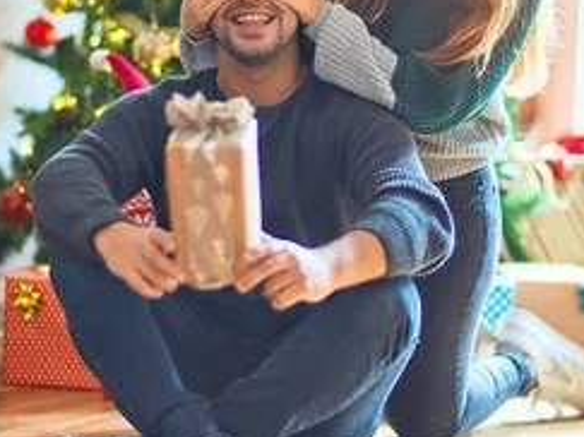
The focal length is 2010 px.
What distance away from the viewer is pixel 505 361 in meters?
3.27

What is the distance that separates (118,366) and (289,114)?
0.45 metres

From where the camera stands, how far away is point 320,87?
2.77 m

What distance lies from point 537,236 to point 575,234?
8 centimetres

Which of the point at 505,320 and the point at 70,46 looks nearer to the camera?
the point at 505,320

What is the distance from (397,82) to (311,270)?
523 mm

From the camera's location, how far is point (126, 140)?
8.94 ft

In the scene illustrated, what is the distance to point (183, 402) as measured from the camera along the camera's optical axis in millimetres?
2498

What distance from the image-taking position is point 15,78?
4650 millimetres

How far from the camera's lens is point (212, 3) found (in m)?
2.66

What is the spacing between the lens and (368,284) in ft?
8.43

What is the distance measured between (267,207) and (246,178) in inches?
18.7

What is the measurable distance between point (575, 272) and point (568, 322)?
4.5 inches

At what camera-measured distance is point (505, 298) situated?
11.6ft

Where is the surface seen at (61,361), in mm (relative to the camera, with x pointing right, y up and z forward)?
(-396, -246, 3445)

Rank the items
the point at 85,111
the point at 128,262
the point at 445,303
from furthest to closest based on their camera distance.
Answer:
the point at 85,111, the point at 445,303, the point at 128,262

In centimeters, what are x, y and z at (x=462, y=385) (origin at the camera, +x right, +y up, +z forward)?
(26, -25, 305)

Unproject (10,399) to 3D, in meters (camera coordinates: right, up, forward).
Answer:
(-0.47, -0.30, 3.33)

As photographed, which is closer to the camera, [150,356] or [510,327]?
[150,356]

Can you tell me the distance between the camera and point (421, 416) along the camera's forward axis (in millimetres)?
3041

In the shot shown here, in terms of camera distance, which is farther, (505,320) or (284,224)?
(505,320)

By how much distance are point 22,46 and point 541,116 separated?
4.65 ft

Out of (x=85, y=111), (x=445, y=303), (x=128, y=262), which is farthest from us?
(x=85, y=111)
